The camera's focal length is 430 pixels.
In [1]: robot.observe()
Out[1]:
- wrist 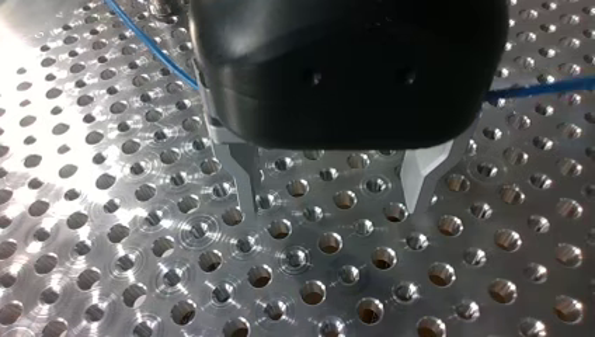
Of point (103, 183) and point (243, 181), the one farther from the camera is point (103, 183).
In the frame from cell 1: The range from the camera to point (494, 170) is seventeen centimetres.
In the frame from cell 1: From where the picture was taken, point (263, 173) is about eighteen centimetres away.
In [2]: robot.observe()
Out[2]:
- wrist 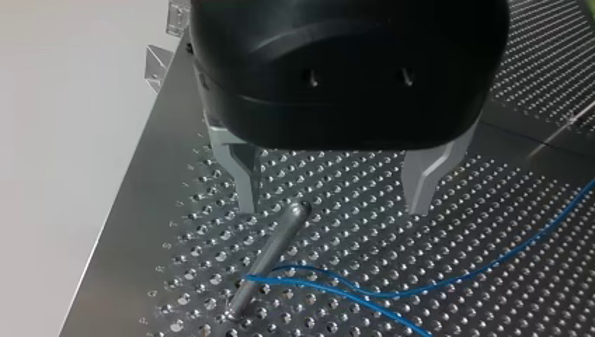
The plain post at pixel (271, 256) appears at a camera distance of twenty-five centimetres.
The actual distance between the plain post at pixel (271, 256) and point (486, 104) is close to forty-nine centimetres.
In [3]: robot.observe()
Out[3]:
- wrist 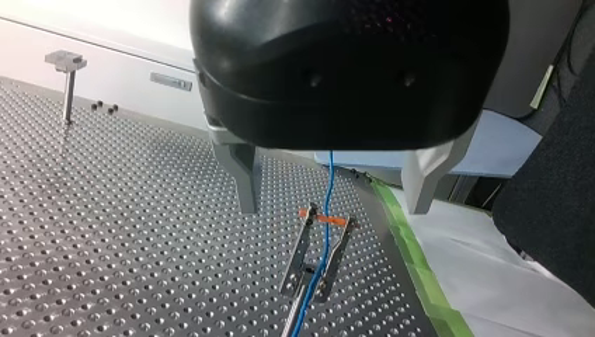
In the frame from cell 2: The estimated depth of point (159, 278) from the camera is thirty-two centimetres.
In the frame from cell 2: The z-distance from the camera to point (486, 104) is sixty-one centimetres.
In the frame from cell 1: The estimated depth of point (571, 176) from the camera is seventeen centimetres.
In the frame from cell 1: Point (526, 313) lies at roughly fourteen centimetres from the camera.
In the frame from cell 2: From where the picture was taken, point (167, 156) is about thirty-nine centimetres away.
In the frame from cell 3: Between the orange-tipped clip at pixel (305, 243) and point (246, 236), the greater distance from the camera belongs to point (246, 236).
